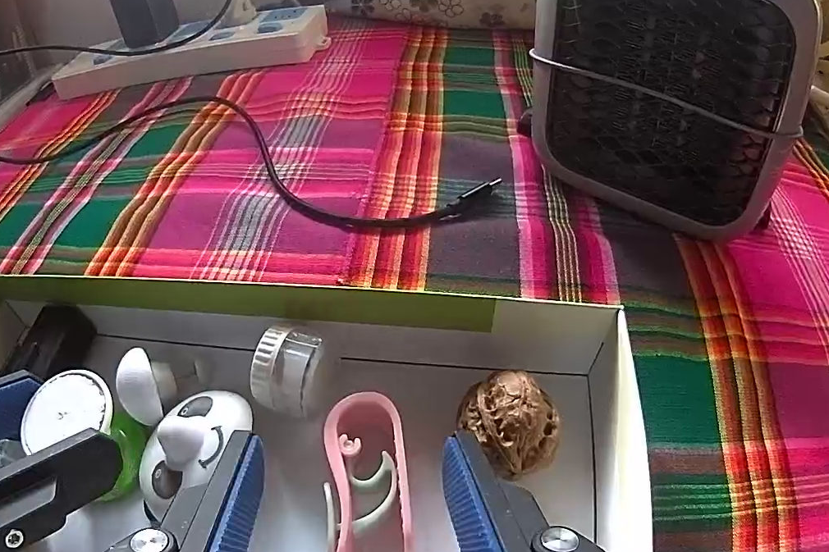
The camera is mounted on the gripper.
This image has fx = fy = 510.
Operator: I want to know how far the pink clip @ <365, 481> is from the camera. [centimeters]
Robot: 12.8 centimeters
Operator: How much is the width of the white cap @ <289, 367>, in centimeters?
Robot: 2.2 centimeters
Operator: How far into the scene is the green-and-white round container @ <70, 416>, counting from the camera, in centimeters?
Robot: 13.0 centimeters
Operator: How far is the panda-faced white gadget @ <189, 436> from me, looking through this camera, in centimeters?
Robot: 13.0 centimeters
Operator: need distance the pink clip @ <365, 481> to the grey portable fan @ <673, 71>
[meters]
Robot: 0.177 meters
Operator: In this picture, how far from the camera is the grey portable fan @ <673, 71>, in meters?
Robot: 0.141 meters
